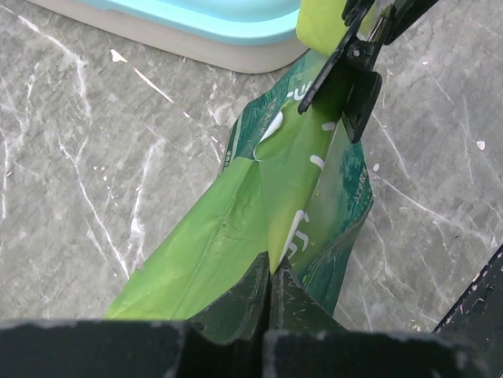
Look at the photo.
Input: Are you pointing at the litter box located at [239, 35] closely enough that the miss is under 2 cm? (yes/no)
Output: No.
